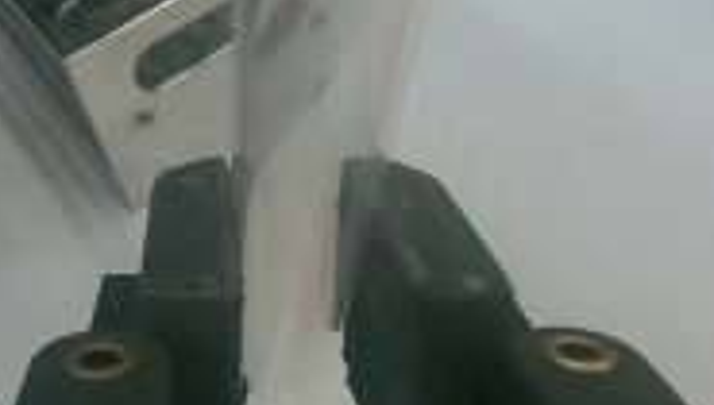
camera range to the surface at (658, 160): 29.5 centimeters
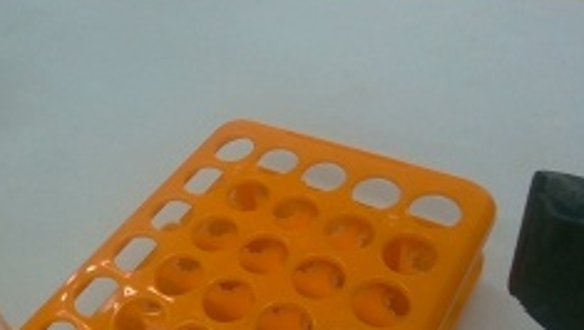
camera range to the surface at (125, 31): 45.4 centimeters
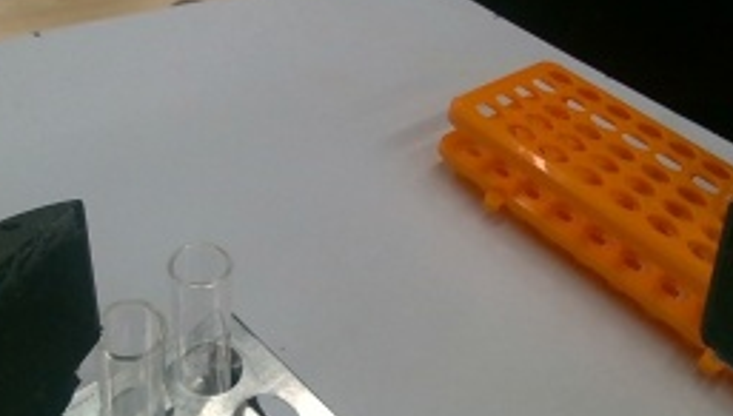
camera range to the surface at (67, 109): 35.1 centimeters
